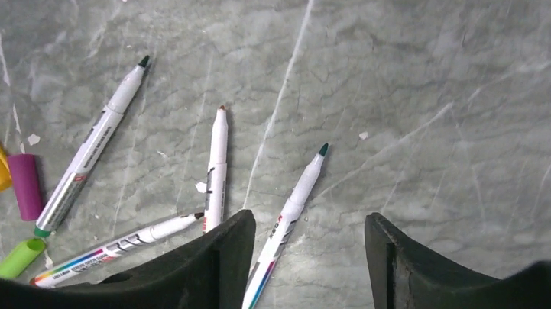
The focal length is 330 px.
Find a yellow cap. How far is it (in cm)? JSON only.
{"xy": [2, 182], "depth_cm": 20.2}
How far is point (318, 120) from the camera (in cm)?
17.7
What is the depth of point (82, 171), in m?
0.194
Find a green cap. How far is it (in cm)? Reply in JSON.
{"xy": [29, 249], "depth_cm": 21.0}
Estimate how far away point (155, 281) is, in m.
0.073
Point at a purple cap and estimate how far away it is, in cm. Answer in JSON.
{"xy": [22, 161], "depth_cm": 19.9}
